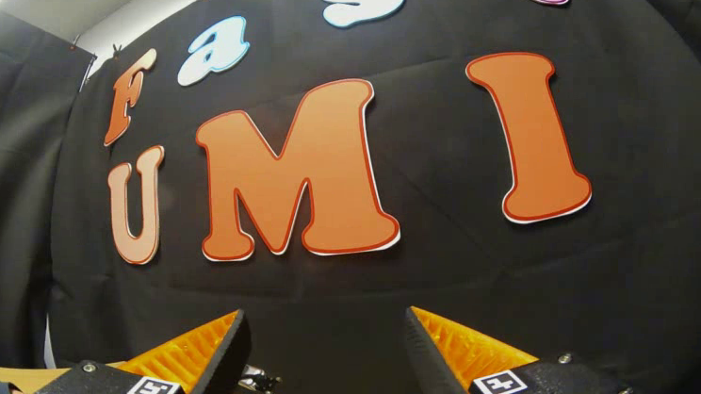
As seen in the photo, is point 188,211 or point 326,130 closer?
point 326,130

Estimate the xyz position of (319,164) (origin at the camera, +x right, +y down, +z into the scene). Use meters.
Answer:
(-0.044, -0.054, 0.438)

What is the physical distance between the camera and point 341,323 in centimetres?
41.0

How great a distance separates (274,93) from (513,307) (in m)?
0.549

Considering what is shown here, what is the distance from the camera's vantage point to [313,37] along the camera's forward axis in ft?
1.666

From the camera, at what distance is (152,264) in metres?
0.540

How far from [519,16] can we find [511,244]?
43.8 cm

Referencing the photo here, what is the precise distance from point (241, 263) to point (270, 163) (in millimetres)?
193

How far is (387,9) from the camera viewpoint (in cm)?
46.6

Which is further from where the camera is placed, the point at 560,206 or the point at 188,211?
the point at 188,211

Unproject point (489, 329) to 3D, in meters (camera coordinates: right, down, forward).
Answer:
(0.199, 0.211, 0.353)

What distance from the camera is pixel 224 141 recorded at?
1.632ft

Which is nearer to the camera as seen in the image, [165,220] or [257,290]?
[257,290]

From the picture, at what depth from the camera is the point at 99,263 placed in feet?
2.061

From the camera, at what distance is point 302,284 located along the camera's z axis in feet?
1.409

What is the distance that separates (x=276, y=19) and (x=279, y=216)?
0.507 meters

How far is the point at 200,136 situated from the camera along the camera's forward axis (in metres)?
0.520

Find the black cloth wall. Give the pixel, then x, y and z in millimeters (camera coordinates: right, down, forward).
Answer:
(373,288), at (34, 144, 401)
